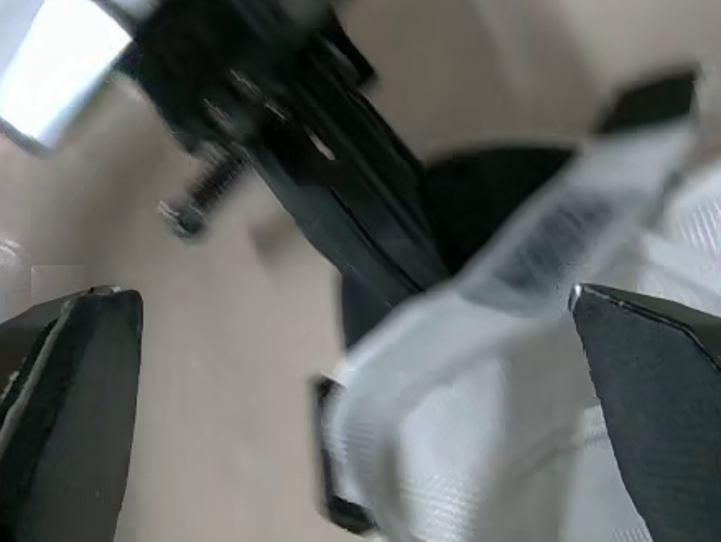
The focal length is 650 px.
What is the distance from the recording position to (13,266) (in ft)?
0.927

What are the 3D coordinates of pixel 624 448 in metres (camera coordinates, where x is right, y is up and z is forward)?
(0.037, -0.025, 0.095)

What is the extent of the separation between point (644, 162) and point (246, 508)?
0.144 meters

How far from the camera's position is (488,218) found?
15.5 cm

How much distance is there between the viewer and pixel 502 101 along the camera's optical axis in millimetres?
191

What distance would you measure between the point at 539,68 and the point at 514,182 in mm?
51

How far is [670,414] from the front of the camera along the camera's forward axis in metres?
0.083

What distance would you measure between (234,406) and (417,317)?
9.9 centimetres

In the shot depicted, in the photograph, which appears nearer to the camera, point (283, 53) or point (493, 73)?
point (283, 53)

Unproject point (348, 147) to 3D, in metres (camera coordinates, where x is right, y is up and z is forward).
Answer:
(-0.003, 0.030, 0.154)

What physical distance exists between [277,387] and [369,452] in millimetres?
84

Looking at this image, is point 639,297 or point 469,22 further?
point 469,22

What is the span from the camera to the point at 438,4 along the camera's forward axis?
0.210m

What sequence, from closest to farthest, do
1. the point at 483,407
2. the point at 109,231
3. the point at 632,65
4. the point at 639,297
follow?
the point at 639,297, the point at 483,407, the point at 632,65, the point at 109,231

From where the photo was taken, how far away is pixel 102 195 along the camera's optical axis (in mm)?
265

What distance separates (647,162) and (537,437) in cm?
6.3

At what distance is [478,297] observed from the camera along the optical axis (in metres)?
0.132

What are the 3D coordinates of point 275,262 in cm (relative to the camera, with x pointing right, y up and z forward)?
(-2.9, 0.3, 21.4)

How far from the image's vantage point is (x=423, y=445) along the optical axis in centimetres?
12.4

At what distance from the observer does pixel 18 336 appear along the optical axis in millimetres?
70

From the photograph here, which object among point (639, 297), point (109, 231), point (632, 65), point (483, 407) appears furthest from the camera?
point (109, 231)

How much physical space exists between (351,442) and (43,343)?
6.6 centimetres

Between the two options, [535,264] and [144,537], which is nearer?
[535,264]
